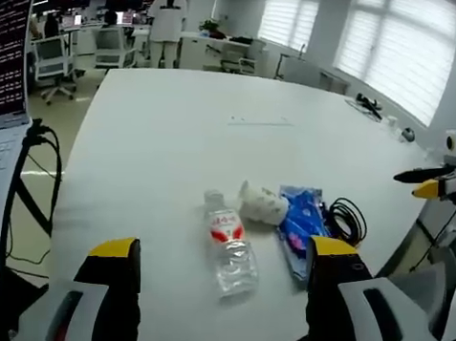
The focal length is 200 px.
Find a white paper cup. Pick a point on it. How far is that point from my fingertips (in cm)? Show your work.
Where the fingertips would meet: at (218, 230), depth ≈ 12.4 cm
White paper cup: at (264, 205), depth ≈ 31.6 cm
Forward = object depth − fingertip depth = 31.6 − 12.4 = 19.2 cm
Right of the fingertips ≈ 6.9 cm
Down from the fingertips ≈ 3.7 cm
Distance = √(forward² + right² + down²) = √(19.2² + 6.9² + 3.7²) = 20.7 cm
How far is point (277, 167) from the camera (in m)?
0.501
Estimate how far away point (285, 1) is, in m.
3.383
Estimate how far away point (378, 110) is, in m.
1.497
